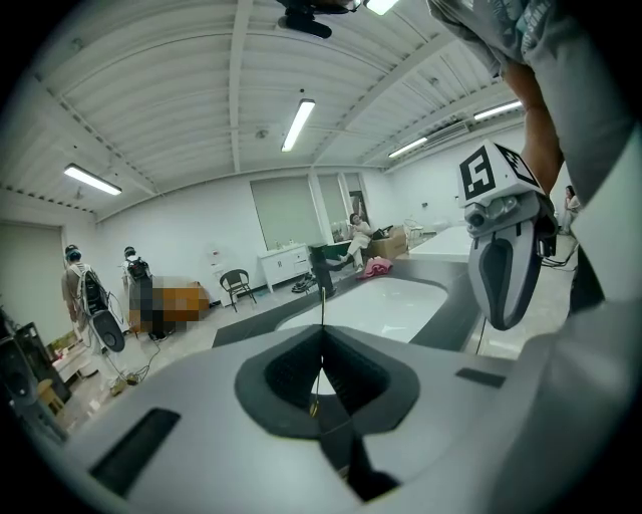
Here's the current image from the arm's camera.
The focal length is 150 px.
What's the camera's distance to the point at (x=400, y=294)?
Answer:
436 millimetres.
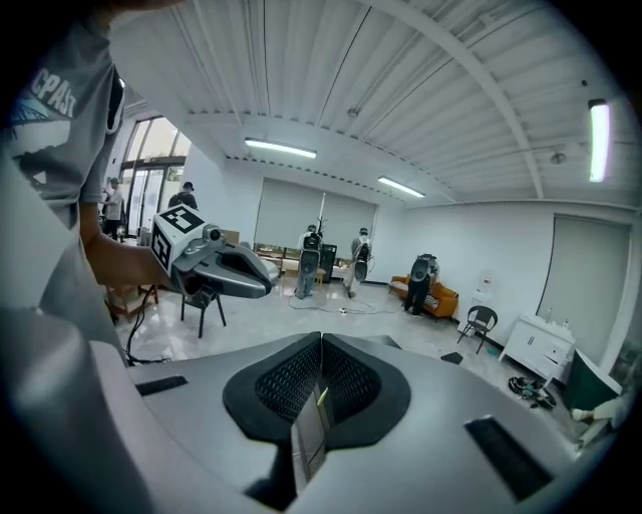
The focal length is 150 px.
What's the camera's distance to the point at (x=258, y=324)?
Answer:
1706 millimetres.
